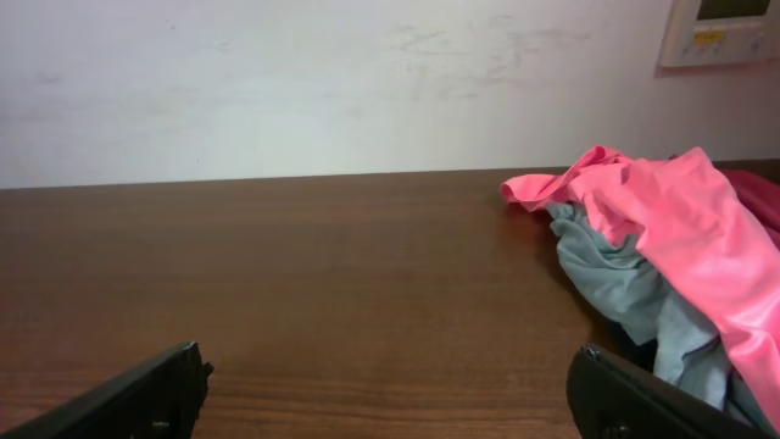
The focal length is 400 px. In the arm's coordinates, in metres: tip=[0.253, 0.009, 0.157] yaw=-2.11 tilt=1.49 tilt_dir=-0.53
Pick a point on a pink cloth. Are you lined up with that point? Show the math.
Pink cloth: pixel (664, 200)
Where the gripper would land if it went straight down: below the picture
Gap right in the picture ~ 0.245 m
Gap up in the picture ~ 0.256 m
Picture right, in the arm's axes = (cos(yaw), sin(yaw)) = (cos(-2.11), sin(-2.11)) = (-0.513, -0.858)
Picture up, in the arm's axes = (-sin(yaw), cos(yaw)) = (0.858, -0.513)
Move = gap right * picture right + gap up * picture up = 0.245 * (-0.513, -0.858) + 0.256 * (0.858, -0.513) = (0.094, -0.342) m
New position = tip + move = (0.253, 0.009) + (0.094, -0.342) = (0.347, -0.333) m
Length of the move = sqrt(0.094**2 + (-0.342)**2) = 0.355 m
Lined up (within 0.02 m)? 0.355 >= 0.02, so no
